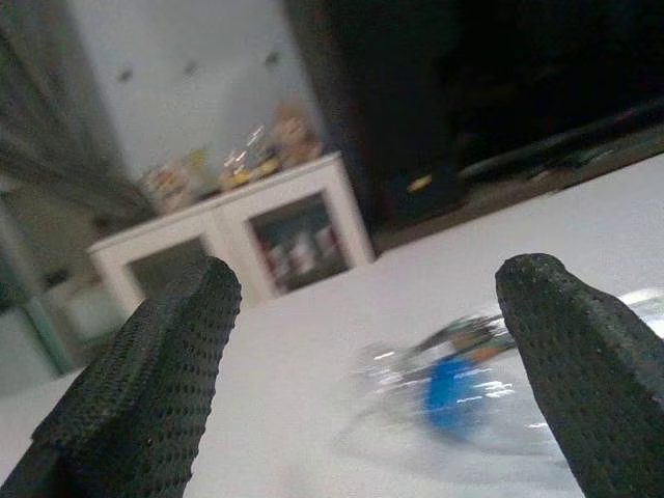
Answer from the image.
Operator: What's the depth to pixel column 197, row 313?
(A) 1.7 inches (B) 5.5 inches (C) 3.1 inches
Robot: C
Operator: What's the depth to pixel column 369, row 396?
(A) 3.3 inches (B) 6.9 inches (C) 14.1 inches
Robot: C
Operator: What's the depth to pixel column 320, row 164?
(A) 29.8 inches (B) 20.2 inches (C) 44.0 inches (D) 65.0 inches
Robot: C
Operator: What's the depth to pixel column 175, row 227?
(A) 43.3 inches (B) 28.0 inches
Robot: A
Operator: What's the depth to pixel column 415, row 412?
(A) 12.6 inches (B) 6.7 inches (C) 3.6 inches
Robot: A
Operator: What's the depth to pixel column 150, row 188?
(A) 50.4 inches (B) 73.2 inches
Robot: A
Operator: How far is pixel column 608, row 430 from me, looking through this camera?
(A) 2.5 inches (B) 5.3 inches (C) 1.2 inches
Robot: A
